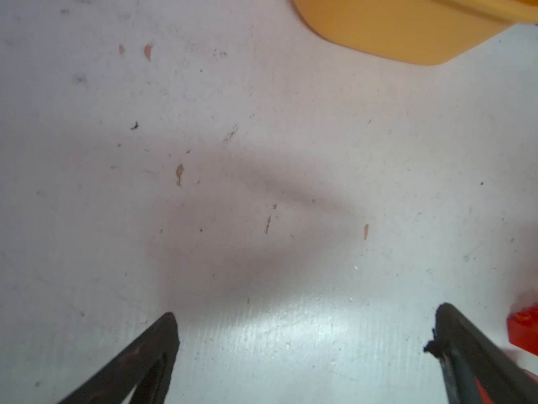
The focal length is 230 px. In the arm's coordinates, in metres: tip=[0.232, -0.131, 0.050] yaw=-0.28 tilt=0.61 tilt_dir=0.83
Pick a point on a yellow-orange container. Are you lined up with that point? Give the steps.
Yellow-orange container: pixel (414, 31)
Where the gripper would land if lowered vertically: (263, 294)
Offset right in the picture ≈ 0.078 m
Offset up in the picture ≈ 0.140 m
Picture right, in the arm's axes = (cos(yaw), sin(yaw)) = (cos(-0.28), sin(-0.28)) = (0.961, -0.276)
Picture up, in the arm's axes = (-sin(yaw), cos(yaw)) = (0.276, 0.961)
Move = offset right · picture right + offset up · picture up = 0.078 · (0.961, -0.276) + 0.140 · (0.276, 0.961) = (0.114, 0.113) m
New position = tip + move = (0.232, -0.131) + (0.114, 0.113) = (0.346, -0.018) m
Distance to move = √(0.114² + 0.113²) = 0.161 m
Lined up (within 0.02 m)? 0.161 ≥ 0.02, so no
